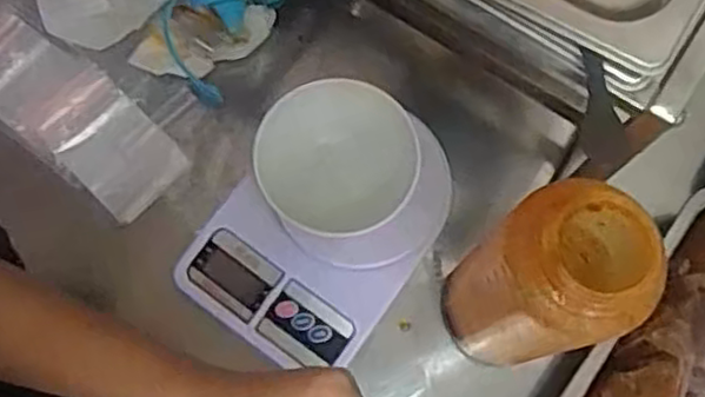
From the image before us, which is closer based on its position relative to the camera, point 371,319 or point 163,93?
point 371,319

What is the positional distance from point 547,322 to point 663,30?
0.151 meters

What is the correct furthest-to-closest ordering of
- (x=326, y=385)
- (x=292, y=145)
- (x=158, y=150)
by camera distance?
(x=158, y=150) > (x=292, y=145) > (x=326, y=385)

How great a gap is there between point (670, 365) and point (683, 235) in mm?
102

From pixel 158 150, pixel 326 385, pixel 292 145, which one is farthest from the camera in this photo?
pixel 158 150

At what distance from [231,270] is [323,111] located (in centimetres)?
13.1

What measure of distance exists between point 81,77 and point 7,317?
263 millimetres

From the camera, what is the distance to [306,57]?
2.382ft

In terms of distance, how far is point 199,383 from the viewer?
388 millimetres

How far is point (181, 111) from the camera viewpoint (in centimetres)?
61.5

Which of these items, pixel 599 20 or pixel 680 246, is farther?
pixel 680 246

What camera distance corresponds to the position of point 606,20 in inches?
15.37

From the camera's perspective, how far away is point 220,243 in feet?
1.871

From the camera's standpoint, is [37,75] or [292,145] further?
[37,75]

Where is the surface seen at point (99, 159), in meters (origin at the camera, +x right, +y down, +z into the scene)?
(-0.191, -0.029, 0.605)

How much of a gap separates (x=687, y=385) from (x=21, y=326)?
0.395 metres

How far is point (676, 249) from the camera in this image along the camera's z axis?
1.869 ft

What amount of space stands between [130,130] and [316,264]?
18.1cm

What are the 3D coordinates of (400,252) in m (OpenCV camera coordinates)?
(0.033, 0.038, 0.560)

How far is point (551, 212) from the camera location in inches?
15.81

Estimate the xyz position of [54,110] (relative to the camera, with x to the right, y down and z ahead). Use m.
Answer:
(-0.227, -0.067, 0.610)

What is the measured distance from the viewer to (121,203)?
599mm

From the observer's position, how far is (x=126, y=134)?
610 millimetres
